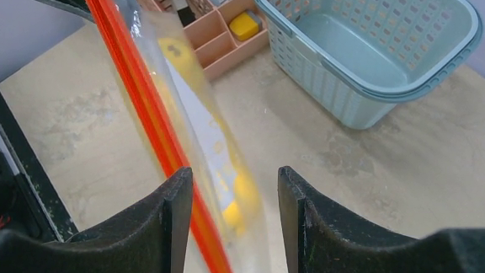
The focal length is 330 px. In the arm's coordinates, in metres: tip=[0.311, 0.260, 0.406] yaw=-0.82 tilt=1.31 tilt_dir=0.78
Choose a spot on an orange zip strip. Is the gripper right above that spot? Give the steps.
Orange zip strip: pixel (131, 66)
Where the gripper would land: (265, 249)
Error right in the picture ≈ -0.038 m
Error up in the picture ≈ 0.033 m
Picture right, in the arm's axes = (cos(yaw), sin(yaw)) = (cos(-0.82), sin(-0.82)) = (0.682, -0.731)
Picture up, in the arm's axes = (-sin(yaw), cos(yaw)) = (0.731, 0.682)
Move = error right × picture right + error up × picture up = -0.038 × (0.682, -0.731) + 0.033 × (0.731, 0.682) = (-0.002, 0.050) m
New position = tip + move = (0.311, 0.260) + (-0.002, 0.050) = (0.309, 0.310) m
Length of the move = √((-0.002)² + 0.050²) = 0.050 m
Lined up (within 0.02 m)? 0.050 ≥ 0.02, so no
